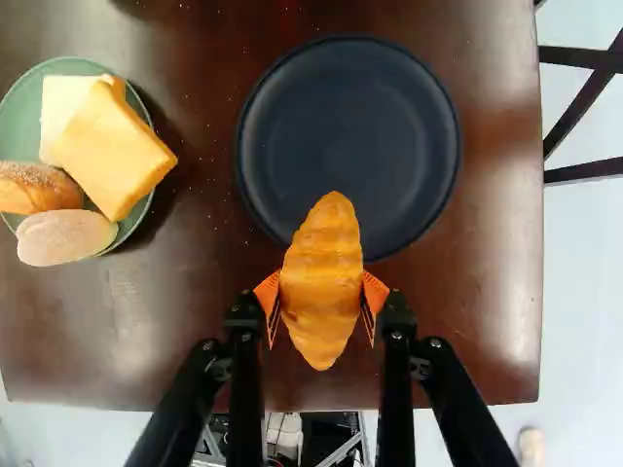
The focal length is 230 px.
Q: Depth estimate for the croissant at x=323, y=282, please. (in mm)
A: About 153 millimeters
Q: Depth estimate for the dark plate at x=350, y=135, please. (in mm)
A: About 275 millimeters
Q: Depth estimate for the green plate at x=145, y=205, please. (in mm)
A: About 286 millimeters
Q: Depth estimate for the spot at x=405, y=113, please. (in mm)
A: About 268 millimeters
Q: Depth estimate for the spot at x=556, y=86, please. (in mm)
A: About 896 millimeters
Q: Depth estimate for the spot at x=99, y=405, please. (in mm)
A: About 332 millimeters
